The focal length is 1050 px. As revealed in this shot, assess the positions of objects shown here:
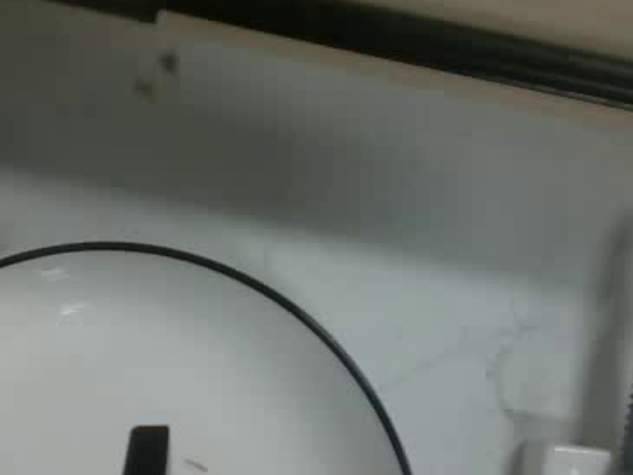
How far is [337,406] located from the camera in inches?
12.10

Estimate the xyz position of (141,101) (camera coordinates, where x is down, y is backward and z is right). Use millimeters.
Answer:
(-43, -327, -55)

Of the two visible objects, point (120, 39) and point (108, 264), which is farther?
point (120, 39)

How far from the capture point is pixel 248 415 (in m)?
0.31

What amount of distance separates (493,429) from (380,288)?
2.11 inches

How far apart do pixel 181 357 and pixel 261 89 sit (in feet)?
0.29

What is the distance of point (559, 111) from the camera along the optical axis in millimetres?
325

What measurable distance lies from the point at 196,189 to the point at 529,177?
103mm

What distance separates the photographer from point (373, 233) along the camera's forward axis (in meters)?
0.33

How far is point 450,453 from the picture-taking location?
318mm

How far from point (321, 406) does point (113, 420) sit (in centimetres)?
6.2

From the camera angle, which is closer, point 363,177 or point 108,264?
point 108,264

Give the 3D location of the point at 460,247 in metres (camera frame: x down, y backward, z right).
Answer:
(0.003, -0.328, 0.044)

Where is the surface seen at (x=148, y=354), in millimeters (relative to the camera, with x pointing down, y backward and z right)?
(35, -312, -51)

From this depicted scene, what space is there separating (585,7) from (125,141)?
0.479 ft

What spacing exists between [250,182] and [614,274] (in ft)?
0.38

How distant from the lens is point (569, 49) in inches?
10.70

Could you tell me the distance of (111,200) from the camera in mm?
322

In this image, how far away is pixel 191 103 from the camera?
0.33 m

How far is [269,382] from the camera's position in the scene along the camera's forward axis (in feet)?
1.03
